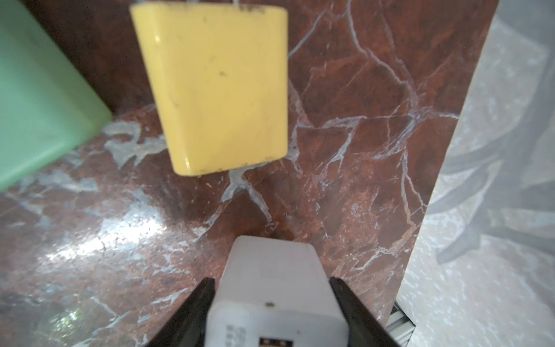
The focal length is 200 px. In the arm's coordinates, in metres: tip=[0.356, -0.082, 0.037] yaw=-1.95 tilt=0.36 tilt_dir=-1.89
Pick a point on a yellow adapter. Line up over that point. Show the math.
Yellow adapter: at (216, 90)
Where the gripper would land: (254, 240)
Offset right in the image ≈ -0.017 m
Offset up in the image ≈ 0.083 m
Image right, in the arm's axes = (cos(yaw), sin(yaw)) = (cos(-1.95), sin(-1.95)) = (-0.370, -0.929)
Image up, in the arm's axes = (-sin(yaw), cos(yaw)) = (0.929, -0.370)
Move = offset right * image right + offset up * image up = -0.017 * (-0.370, -0.929) + 0.083 * (0.929, -0.370) = (0.083, -0.015) m
Target = tip + move = (0.356, -0.082) + (0.083, -0.015) = (0.439, -0.097) m
Length of the move = sqrt(0.083^2 + (-0.015)^2) = 0.084 m
Lined up before the move (within 0.02 m)? 0.084 >= 0.02, so no
